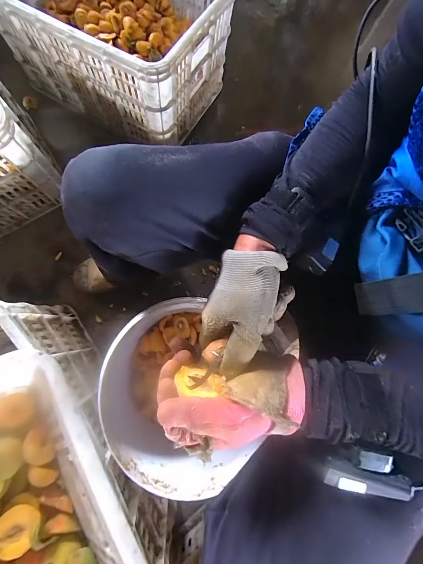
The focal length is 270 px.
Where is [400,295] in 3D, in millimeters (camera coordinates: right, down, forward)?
(165, 7, 256)

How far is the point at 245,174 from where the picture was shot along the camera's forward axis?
0.287 m

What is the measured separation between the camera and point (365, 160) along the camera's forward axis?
283 millimetres

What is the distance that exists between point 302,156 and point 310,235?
8.9 cm

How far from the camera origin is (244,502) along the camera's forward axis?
33.6 cm

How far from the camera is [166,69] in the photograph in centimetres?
46.8

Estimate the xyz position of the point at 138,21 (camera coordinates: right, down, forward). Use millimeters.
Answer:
(-181, -654, 584)

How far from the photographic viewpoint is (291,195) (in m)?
0.270

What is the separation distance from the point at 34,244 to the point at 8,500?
51.9 centimetres

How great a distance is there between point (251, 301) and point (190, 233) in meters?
0.092

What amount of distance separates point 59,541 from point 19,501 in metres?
0.076

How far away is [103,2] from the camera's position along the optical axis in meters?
0.575

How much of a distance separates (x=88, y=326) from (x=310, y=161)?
1.952ft

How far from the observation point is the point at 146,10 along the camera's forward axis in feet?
1.975

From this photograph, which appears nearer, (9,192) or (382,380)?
(382,380)

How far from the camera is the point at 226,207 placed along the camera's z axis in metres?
0.285

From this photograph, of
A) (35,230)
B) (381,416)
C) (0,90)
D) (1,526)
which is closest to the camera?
(381,416)

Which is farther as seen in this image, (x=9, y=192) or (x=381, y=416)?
(x=9, y=192)

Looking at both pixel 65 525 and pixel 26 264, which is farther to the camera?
pixel 26 264

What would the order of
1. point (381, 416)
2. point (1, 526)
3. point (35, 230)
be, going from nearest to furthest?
point (381, 416) → point (1, 526) → point (35, 230)

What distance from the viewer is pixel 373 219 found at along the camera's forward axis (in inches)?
11.92

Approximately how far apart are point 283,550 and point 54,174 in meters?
0.790

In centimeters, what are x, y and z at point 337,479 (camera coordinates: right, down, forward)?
(11.2, 17.2, 28.4)
